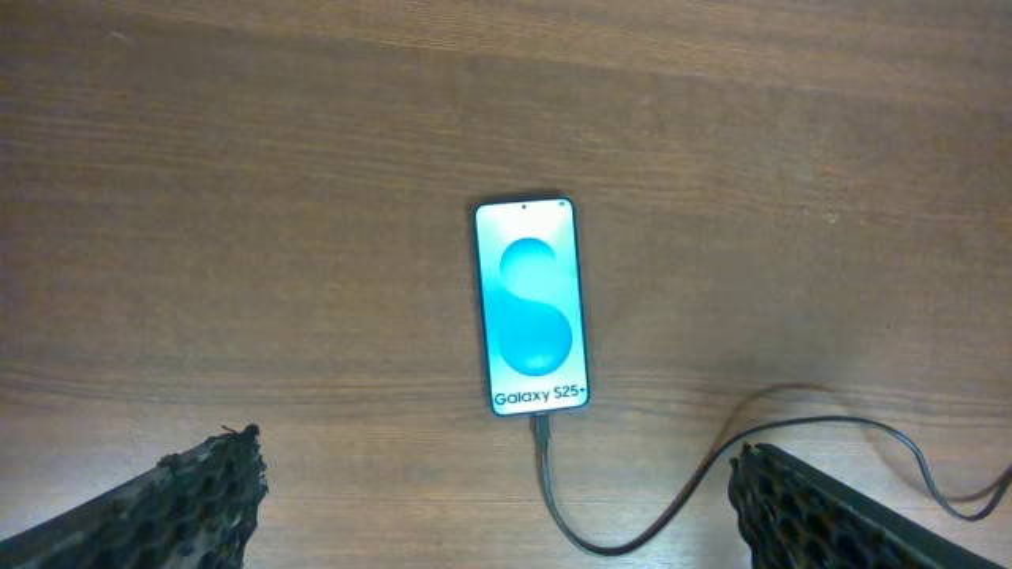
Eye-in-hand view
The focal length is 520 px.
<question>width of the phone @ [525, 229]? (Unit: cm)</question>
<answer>7.4 centimetres</answer>
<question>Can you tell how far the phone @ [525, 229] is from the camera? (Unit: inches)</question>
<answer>15.0 inches</answer>
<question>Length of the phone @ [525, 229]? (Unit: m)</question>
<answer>0.158 metres</answer>
